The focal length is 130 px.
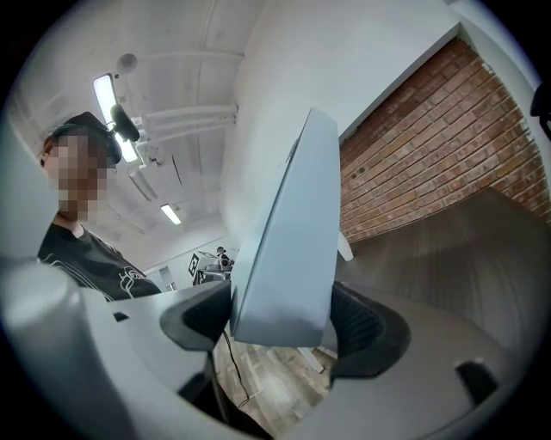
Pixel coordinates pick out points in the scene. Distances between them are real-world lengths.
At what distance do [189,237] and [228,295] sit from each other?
525.5 cm

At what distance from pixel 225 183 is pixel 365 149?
288.1cm

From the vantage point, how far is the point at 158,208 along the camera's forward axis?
280.3cm

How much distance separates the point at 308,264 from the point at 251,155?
1747 millimetres

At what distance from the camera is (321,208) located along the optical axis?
0.097 m

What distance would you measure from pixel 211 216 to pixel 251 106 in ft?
14.338

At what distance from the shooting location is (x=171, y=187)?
217.6cm

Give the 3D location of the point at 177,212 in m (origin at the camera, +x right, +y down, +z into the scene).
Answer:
(-3.011, -0.212, 3.360)

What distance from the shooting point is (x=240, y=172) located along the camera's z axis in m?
2.006

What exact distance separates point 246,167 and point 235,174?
1.739 ft

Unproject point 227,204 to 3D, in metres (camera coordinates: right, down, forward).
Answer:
(-1.359, -0.403, 3.399)

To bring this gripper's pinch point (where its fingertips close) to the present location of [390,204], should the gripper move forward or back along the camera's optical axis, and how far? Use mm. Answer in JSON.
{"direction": "forward", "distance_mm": 568}

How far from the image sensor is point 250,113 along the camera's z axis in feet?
4.137

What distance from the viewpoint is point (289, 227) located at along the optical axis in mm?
86

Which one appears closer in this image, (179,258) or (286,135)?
(286,135)

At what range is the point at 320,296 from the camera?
7.6cm

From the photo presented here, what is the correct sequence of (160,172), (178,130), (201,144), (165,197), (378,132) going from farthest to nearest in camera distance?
(165,197) → (201,144) → (160,172) → (178,130) → (378,132)

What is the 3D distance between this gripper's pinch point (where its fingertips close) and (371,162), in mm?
938

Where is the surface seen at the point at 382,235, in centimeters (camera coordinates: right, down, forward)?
(70.2, 10.9, 72.7)

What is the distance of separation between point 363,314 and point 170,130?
214.0 cm

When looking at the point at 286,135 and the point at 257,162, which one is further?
the point at 257,162

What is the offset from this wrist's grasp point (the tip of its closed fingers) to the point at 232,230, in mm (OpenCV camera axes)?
(-1482, 310, 3996)

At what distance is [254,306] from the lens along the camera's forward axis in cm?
6.5

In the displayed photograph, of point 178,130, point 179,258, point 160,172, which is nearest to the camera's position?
point 178,130

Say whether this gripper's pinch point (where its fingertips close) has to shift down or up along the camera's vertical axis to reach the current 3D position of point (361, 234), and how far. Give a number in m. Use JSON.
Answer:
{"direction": "down", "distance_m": 0.061}

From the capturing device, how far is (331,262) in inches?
3.40
